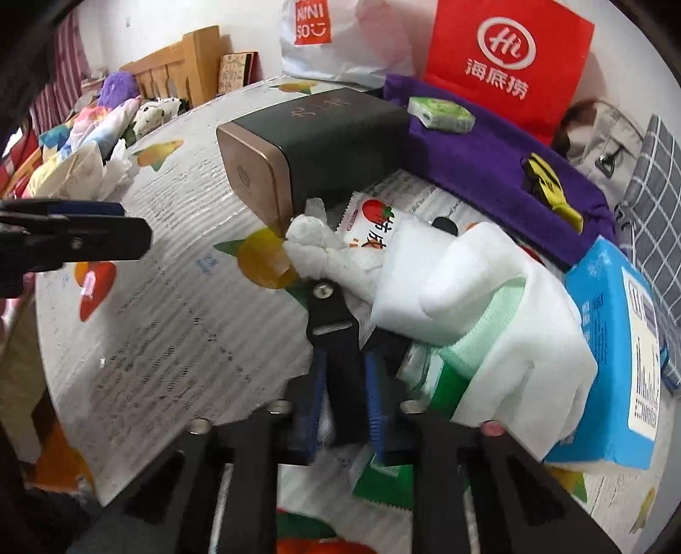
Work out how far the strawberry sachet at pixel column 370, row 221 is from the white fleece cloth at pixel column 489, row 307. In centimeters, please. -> 9.9
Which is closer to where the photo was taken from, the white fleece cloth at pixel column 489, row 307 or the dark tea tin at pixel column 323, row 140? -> white fleece cloth
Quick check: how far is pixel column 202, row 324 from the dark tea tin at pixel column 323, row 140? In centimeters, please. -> 12.4
